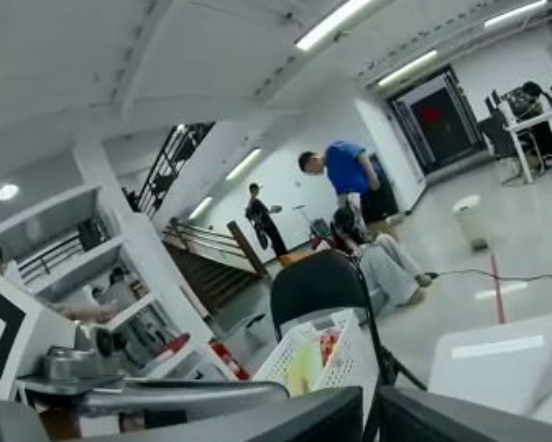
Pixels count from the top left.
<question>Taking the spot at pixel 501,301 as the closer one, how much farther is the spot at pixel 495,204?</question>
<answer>around 1.17 m</answer>
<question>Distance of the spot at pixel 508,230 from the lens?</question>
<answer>around 1.44 m</answer>
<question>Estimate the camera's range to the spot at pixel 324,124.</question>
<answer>around 4.55 m</answer>
